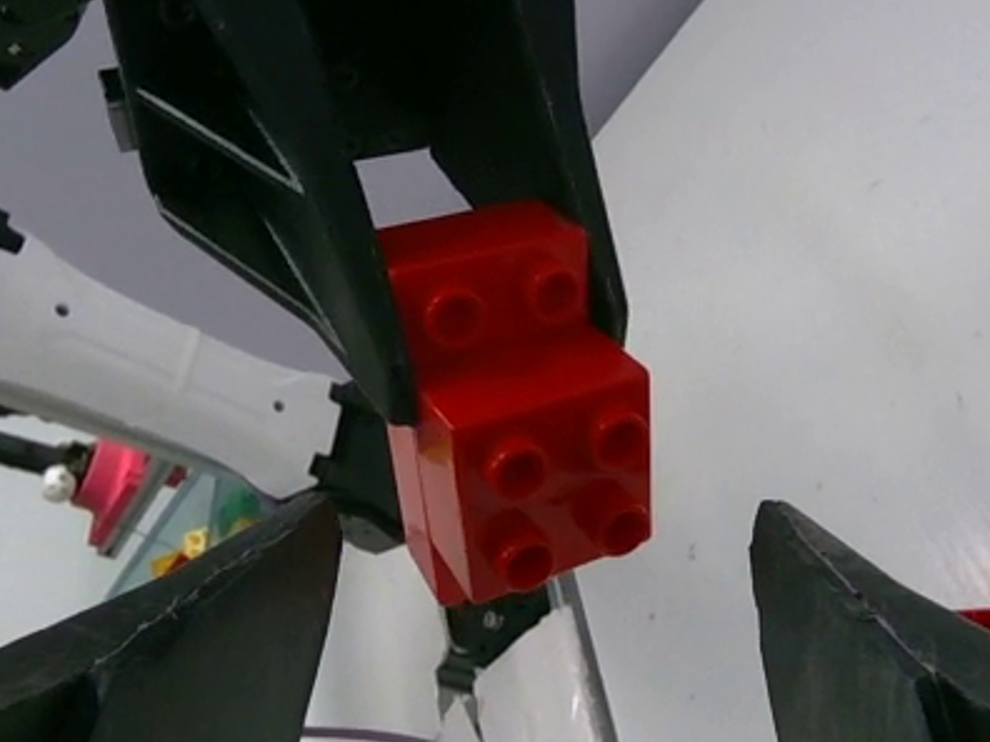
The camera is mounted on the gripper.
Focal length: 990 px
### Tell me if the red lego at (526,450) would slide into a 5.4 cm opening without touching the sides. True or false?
true

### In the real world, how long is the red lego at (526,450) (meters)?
I'd guess 0.060 m.

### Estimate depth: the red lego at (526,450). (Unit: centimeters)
That's 14.1 cm.

